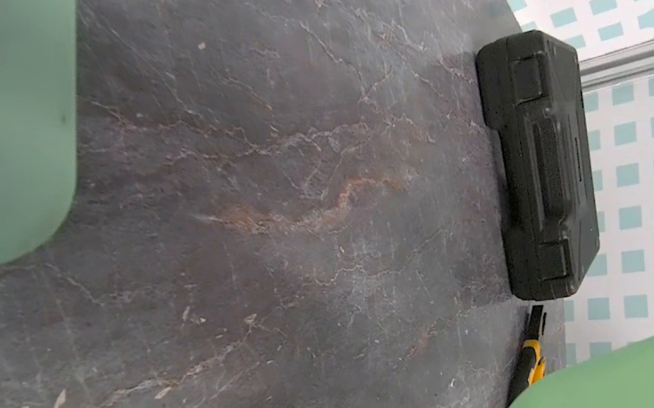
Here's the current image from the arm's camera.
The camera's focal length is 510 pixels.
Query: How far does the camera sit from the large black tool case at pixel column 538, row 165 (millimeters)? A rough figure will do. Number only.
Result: 472
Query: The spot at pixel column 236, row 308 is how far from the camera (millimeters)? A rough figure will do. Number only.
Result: 212
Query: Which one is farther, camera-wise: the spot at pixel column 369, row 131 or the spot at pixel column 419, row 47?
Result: spot at pixel column 419, row 47
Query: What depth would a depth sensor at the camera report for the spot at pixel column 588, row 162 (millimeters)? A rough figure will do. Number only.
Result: 571
